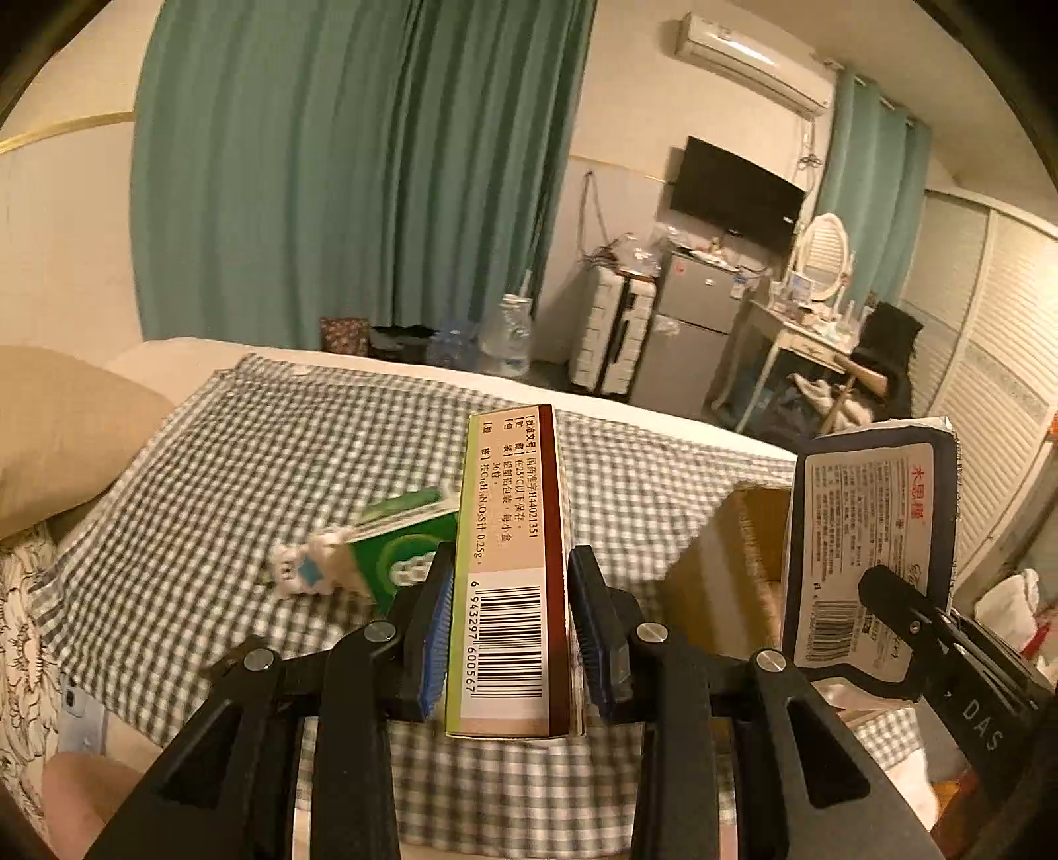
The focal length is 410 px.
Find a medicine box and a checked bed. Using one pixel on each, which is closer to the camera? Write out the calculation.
Medicine box: at (513, 569), depth: about 10.3 cm
Checked bed: at (278, 464), depth: about 46.7 cm
Comparison: 10.3 < 46.7
Answer: medicine box
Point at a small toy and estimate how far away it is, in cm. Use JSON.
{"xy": [308, 569], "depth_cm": 32.8}
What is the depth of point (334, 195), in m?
1.388
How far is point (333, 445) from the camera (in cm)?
50.7
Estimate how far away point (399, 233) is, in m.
1.952
